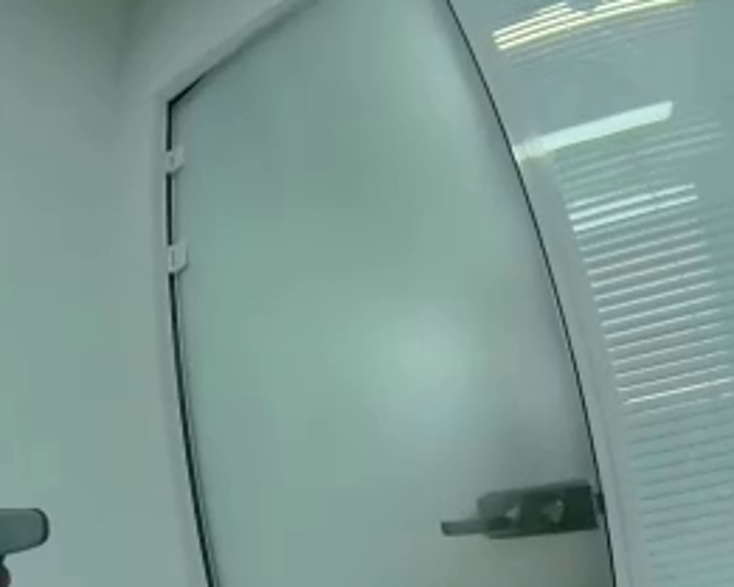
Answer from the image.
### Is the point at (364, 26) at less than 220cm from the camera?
Yes

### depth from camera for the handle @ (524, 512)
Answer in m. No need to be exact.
Approximately 0.51m

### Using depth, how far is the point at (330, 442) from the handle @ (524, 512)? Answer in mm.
Approximately 388mm

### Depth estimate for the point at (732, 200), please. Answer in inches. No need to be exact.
Approximately 22in

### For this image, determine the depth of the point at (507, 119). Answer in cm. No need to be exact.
Approximately 76cm

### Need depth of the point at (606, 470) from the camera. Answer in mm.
Approximately 533mm

